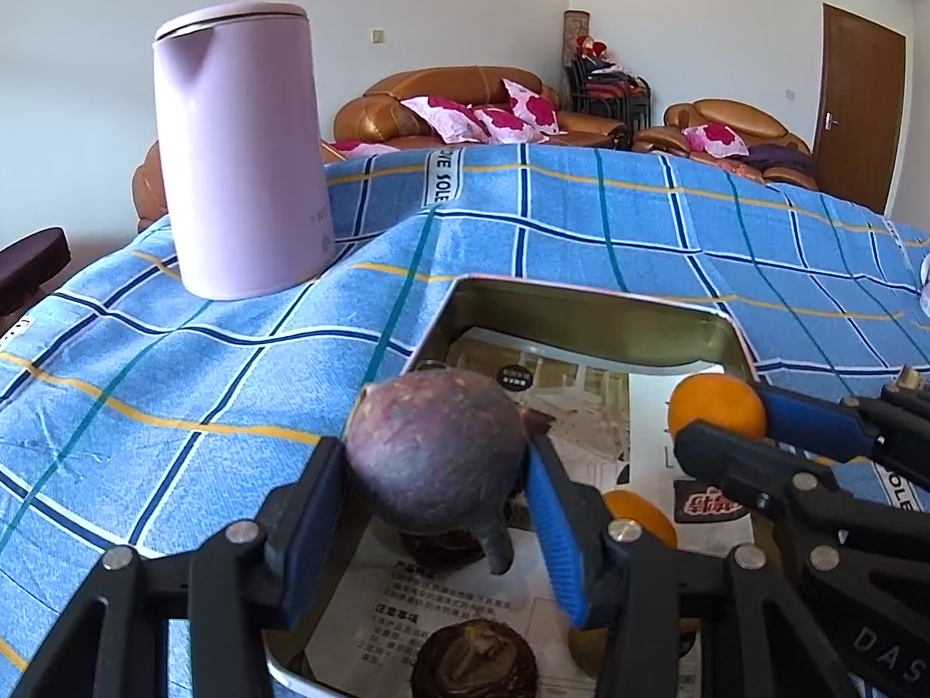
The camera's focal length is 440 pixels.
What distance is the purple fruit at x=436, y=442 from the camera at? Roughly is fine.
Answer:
approx. 4 inches
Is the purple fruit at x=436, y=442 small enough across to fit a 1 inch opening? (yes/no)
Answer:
no
